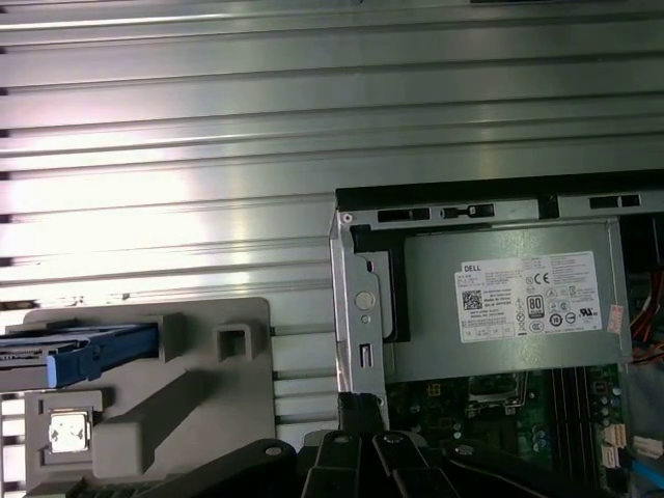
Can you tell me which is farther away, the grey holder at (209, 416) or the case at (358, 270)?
The grey holder
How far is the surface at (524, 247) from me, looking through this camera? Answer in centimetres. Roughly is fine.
22 cm
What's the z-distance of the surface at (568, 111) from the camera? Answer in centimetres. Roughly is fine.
39 cm
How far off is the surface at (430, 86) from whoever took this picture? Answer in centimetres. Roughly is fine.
39 cm
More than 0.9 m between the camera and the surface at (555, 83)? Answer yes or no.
No
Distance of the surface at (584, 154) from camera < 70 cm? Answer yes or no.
Yes
